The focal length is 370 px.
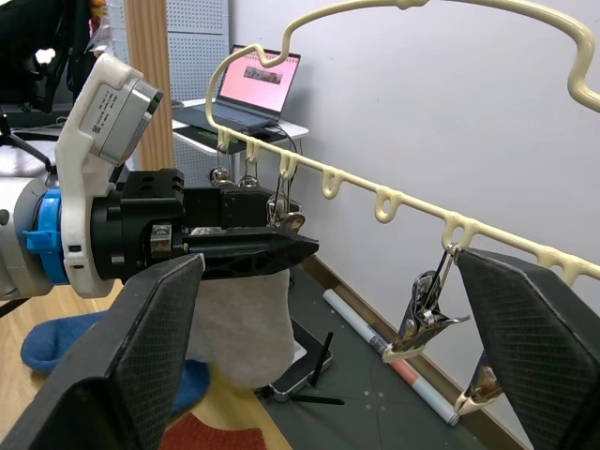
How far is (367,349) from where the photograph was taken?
1.136 meters

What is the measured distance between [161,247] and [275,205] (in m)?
0.070

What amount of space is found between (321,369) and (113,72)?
1.007 m

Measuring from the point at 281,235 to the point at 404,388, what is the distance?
102.0cm

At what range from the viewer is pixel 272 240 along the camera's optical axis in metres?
0.190

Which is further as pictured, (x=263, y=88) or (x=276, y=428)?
(x=263, y=88)

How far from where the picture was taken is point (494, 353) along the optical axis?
87 mm

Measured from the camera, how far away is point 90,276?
17.0 centimetres

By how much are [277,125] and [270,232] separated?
100.0 centimetres

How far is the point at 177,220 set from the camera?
0.176 m

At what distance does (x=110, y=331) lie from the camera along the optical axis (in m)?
0.064

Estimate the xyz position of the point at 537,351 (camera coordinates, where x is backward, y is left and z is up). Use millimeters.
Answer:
(-70, -46, -25)

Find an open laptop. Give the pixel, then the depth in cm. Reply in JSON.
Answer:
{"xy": [253, 84], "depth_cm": 125.7}

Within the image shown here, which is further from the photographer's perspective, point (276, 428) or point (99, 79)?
point (276, 428)

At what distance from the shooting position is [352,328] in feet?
3.941

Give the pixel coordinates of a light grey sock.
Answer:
(246, 324)

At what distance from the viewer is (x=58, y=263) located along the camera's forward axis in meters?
0.172

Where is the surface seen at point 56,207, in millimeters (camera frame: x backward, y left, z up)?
(-170, 114, 7)

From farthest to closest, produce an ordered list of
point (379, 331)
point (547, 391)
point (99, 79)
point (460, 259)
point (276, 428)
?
1. point (379, 331)
2. point (276, 428)
3. point (99, 79)
4. point (460, 259)
5. point (547, 391)
